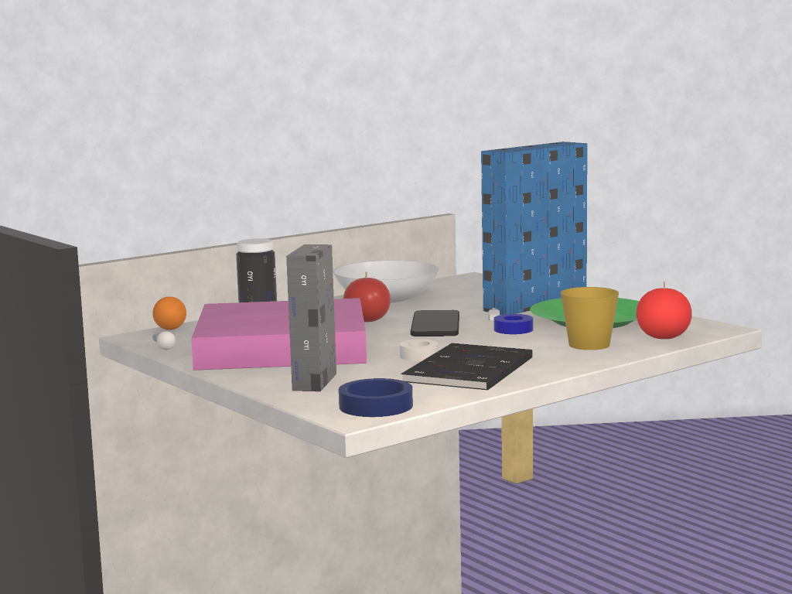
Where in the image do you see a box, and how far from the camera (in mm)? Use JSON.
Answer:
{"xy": [311, 317], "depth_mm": 1741}

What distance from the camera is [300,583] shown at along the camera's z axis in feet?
8.23

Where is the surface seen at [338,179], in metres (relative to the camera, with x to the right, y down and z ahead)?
(-0.189, -0.384, 4.326)

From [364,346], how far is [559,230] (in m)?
0.50

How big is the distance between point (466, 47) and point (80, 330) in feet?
10.18

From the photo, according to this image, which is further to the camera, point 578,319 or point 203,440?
point 203,440

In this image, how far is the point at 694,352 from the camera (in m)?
1.95

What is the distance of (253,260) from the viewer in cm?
217.3

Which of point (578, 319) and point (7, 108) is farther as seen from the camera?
point (7, 108)

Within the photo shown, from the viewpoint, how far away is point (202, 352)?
1.88m

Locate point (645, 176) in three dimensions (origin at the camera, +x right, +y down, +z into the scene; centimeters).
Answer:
(83.1, -40.1, 440.0)

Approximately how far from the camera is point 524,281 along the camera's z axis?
2194 millimetres

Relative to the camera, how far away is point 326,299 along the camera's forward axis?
70.04 inches

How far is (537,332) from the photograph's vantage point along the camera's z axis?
206.2 centimetres

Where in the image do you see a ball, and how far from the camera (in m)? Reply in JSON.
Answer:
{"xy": [169, 312], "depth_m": 2.113}

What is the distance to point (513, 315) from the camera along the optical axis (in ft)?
6.88

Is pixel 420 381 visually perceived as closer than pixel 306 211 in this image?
Yes

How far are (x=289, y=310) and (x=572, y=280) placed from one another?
2.273 ft

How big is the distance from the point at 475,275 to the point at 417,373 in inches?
29.78
